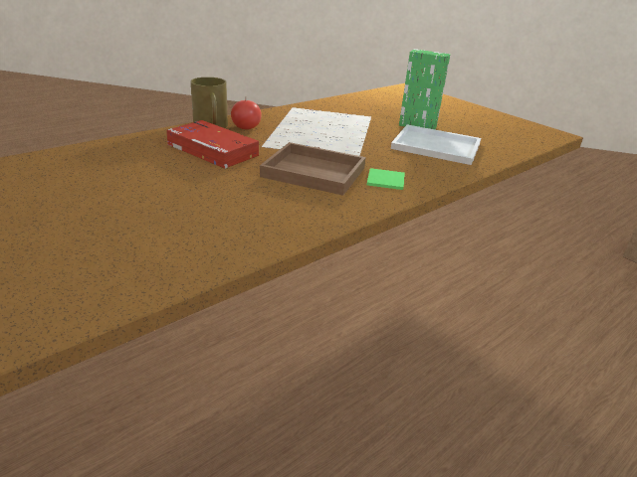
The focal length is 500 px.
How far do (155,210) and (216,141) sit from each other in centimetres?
24.3

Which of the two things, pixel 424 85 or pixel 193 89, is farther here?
pixel 424 85

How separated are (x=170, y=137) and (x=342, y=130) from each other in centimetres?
40.0

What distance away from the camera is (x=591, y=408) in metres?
1.55

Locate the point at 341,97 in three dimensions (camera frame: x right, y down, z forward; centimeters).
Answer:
(6.7, -40.3, 143.9)

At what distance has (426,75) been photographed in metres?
1.18

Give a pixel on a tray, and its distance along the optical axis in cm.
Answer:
[437, 144], 115.1 cm

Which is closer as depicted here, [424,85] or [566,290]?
[424,85]

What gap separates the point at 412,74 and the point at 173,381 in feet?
3.67

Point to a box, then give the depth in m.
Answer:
(213, 143), 0.991 m

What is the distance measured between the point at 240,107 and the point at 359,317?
988mm

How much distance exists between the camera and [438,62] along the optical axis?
3.776 feet

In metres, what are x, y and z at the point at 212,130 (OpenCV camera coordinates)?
(-0.222, -0.226, 1.052)

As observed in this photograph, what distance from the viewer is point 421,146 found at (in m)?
1.13

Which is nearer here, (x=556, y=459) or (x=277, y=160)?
(x=277, y=160)

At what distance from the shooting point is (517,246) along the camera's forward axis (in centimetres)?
235.6

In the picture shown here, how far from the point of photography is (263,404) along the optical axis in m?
1.49

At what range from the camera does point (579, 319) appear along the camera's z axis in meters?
1.92

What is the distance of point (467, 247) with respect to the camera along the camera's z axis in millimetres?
2321
